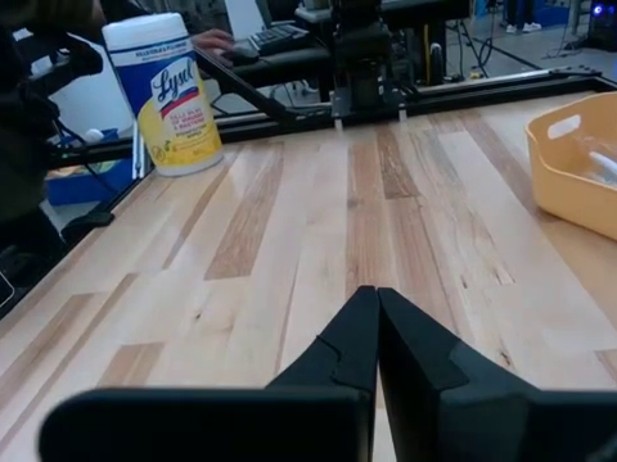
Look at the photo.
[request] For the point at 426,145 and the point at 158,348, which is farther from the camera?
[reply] The point at 426,145.
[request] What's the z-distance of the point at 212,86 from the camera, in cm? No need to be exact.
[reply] 79 centimetres.
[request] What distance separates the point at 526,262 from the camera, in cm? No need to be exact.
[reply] 32 centimetres.
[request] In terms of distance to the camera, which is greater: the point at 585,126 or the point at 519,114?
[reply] The point at 519,114.
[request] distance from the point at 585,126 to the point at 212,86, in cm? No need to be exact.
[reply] 62 centimetres.
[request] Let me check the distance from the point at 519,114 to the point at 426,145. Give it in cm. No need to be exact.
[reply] 17 centimetres.
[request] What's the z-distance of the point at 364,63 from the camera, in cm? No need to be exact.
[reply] 67 centimetres.
